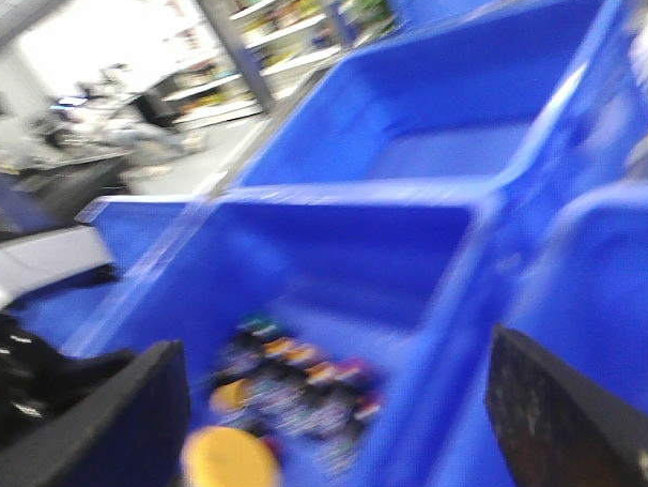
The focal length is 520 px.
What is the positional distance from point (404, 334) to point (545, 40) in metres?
0.36

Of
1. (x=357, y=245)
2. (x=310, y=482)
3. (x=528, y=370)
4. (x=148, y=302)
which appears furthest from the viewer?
(x=148, y=302)

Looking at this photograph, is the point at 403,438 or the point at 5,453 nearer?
the point at 5,453

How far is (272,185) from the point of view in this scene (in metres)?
0.72

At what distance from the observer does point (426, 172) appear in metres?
0.73

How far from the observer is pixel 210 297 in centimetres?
68.0

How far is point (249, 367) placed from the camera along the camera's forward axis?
24.76 inches

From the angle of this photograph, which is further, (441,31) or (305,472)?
(441,31)

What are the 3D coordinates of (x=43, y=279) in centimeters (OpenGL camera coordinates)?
(-12.9, -1.7, -24.6)

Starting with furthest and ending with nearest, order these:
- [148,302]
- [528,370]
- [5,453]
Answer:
[148,302]
[528,370]
[5,453]

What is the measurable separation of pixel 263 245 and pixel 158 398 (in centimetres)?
60.9

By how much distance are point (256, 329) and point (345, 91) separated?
1.245ft

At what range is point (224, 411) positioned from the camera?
608 mm

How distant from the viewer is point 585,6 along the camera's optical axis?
528 millimetres

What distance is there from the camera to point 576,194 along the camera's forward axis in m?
0.44

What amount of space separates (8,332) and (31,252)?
38 millimetres

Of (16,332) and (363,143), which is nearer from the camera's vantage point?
(16,332)

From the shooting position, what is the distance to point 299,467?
496 millimetres

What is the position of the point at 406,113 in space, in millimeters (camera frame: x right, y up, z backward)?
(128, 200, -804)

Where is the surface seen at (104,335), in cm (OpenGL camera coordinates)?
(-24.9, -10.4, -60.5)

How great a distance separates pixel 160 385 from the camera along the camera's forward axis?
3.99 inches

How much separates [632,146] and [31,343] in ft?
1.75

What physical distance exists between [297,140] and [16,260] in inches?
21.06
